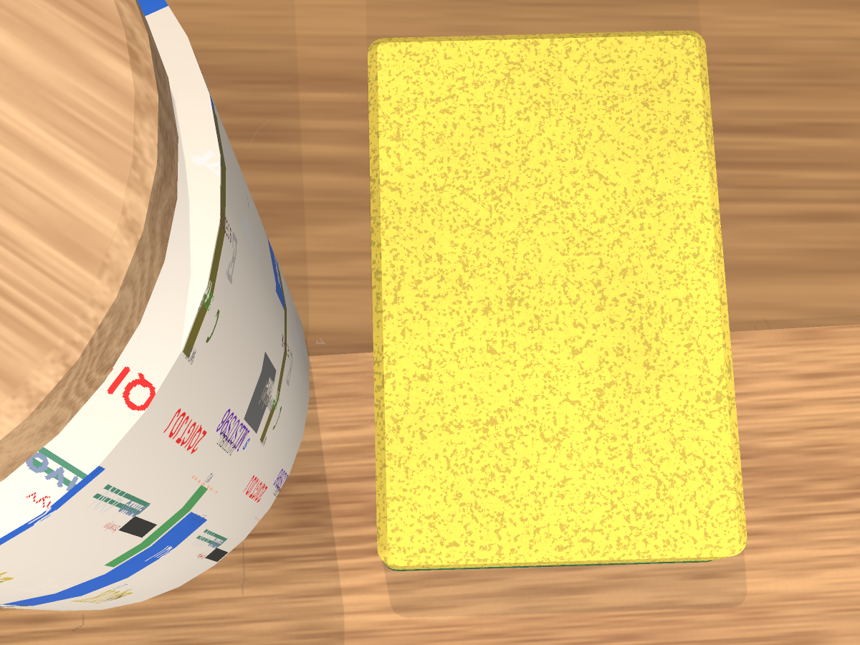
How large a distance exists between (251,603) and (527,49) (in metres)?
0.125

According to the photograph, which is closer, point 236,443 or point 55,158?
point 55,158

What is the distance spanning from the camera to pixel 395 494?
0.241m

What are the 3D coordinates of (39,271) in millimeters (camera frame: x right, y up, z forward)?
(-38, 5, 127)

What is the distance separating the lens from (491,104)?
259mm

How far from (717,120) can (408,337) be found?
0.091 meters

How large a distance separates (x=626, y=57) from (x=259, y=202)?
0.084m

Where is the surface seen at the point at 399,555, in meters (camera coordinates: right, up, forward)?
(-0.006, -0.043, 0.239)

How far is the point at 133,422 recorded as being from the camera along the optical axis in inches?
5.64

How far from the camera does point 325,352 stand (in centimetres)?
27.4

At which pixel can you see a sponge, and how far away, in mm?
(549,304), 250 mm

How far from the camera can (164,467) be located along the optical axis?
0.548ft

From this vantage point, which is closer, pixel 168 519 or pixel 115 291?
pixel 115 291

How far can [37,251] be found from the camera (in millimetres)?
127

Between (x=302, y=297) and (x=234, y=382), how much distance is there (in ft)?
0.323

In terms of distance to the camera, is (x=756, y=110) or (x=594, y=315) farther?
(x=756, y=110)

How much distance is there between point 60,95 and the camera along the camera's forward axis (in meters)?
0.131

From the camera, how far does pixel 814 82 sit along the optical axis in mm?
288
